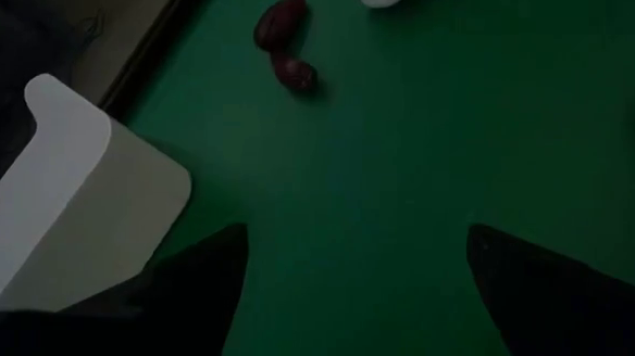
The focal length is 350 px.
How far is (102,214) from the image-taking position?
0.22 m

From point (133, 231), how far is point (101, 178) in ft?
0.17

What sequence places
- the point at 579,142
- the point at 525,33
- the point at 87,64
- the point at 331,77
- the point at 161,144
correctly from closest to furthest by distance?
the point at 579,142, the point at 525,33, the point at 331,77, the point at 161,144, the point at 87,64

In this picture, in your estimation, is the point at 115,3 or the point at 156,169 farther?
the point at 115,3

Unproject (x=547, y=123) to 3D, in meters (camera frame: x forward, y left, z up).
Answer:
(0.195, -0.131, 0.031)

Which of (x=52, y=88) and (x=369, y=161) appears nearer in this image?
(x=369, y=161)

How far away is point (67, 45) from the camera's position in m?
2.33

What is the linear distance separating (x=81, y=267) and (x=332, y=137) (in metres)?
0.18

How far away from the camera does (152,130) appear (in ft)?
1.09

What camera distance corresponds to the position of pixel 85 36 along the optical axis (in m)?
2.28

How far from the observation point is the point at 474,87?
8.69 inches

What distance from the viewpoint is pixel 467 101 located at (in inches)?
8.64

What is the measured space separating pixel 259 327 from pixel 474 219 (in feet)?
0.47

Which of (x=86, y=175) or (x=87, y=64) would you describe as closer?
(x=86, y=175)

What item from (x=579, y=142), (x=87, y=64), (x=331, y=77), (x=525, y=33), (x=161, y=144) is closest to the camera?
(x=579, y=142)

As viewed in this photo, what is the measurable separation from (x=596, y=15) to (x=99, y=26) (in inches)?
105.79

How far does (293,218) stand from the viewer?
0.782ft

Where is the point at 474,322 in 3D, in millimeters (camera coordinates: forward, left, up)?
(173, -79, -73)

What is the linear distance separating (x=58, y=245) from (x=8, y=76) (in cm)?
293.9

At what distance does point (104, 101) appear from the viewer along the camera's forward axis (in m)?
0.35

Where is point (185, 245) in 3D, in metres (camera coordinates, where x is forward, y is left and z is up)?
(0.266, 0.099, -0.051)

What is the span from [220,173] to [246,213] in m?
0.05

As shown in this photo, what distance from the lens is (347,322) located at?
0.20m
